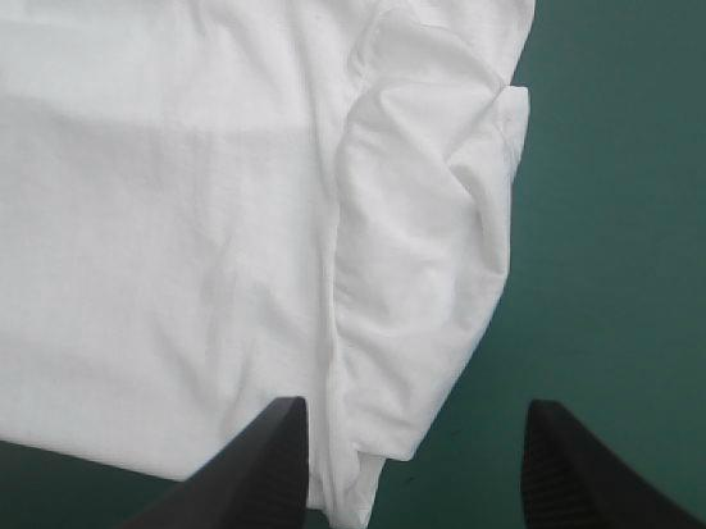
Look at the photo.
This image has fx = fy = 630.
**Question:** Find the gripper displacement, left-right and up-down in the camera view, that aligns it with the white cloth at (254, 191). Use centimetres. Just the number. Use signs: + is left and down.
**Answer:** 7.6, -0.4

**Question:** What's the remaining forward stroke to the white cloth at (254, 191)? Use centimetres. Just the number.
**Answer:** 19.8

